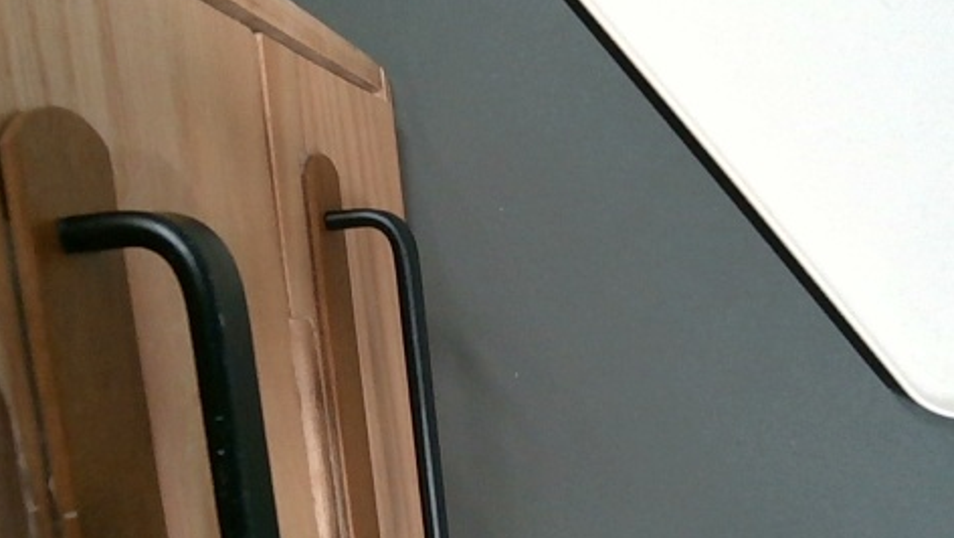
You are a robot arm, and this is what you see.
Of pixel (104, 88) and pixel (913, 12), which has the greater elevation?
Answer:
pixel (104, 88)
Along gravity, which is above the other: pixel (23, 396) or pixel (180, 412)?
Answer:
pixel (23, 396)
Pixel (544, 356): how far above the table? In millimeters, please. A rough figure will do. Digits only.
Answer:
0
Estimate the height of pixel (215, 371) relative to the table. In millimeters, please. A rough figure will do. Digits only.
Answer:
278
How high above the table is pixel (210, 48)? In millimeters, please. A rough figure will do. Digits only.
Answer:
197
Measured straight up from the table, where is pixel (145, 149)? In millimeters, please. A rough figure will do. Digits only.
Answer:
240
